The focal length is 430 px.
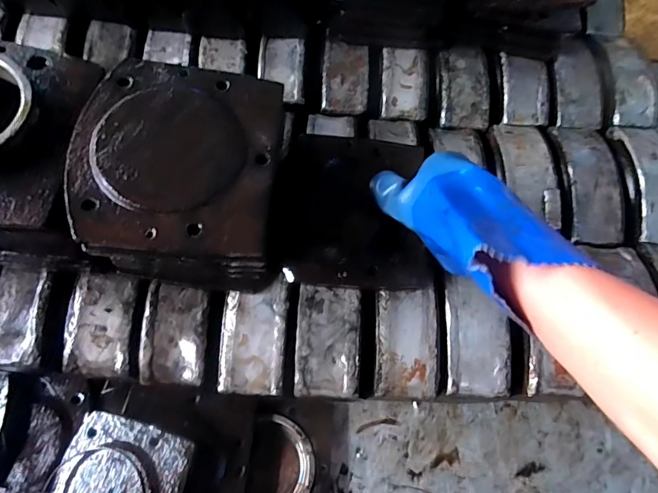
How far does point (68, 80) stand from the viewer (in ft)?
1.144

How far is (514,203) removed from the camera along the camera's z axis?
317mm

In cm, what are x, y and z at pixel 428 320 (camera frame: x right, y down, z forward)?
(9.7, 7.2, 42.0)

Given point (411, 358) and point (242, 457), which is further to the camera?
point (242, 457)

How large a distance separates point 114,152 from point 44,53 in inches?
5.03

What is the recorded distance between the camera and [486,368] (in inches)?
16.18

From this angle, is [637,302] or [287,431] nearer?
[637,302]

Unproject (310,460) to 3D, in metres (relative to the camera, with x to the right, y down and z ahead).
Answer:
(-0.022, 0.253, 0.510)

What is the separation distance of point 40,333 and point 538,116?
60.9 centimetres

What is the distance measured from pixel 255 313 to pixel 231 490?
0.219 meters

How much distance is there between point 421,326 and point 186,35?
18.00 inches

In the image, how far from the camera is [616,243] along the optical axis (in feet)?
1.595

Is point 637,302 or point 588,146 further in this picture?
point 588,146

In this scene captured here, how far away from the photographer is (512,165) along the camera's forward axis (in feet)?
1.634

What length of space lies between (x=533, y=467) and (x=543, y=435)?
42mm

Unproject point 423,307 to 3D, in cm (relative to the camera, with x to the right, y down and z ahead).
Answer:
(9.3, 6.0, 42.4)

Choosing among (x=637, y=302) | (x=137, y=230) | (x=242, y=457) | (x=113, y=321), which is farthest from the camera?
(x=242, y=457)

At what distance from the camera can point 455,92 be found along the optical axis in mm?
540

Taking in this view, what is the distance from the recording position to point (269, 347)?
40.6 cm

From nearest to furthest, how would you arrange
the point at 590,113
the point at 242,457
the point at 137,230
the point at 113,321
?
1. the point at 137,230
2. the point at 113,321
3. the point at 242,457
4. the point at 590,113

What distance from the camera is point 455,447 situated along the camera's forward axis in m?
0.544

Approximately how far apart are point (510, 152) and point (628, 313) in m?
0.312

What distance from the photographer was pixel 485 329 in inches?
16.38
